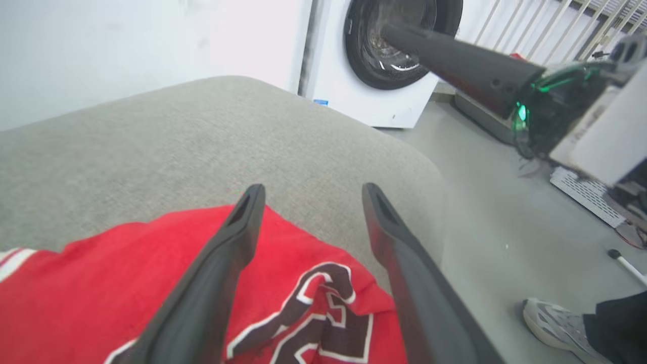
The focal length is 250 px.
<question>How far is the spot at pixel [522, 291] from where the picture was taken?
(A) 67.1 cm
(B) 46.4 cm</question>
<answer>(A) 67.1 cm</answer>
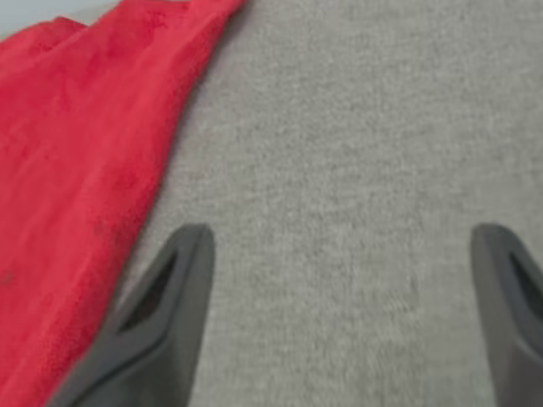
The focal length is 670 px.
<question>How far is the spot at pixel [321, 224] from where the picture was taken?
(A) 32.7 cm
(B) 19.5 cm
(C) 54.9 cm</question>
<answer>(B) 19.5 cm</answer>
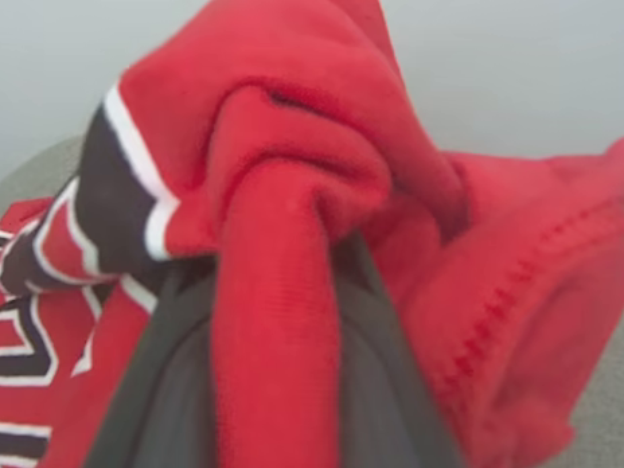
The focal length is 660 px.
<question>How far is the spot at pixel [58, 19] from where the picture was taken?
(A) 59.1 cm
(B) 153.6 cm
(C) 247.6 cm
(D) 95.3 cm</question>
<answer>(A) 59.1 cm</answer>
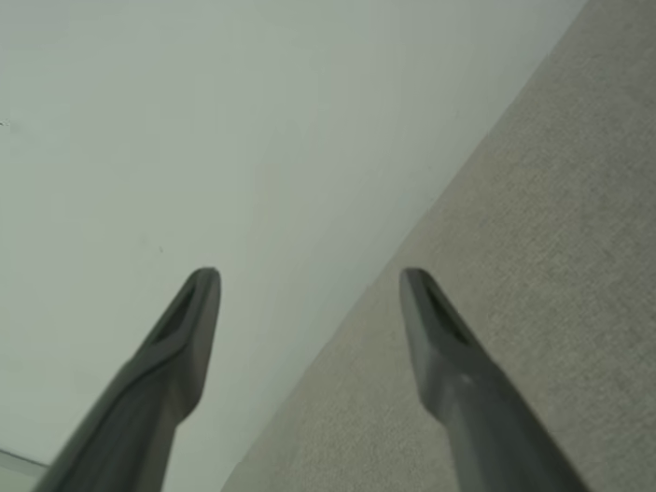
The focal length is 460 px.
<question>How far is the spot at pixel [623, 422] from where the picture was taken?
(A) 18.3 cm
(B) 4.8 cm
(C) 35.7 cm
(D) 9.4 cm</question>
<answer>(A) 18.3 cm</answer>
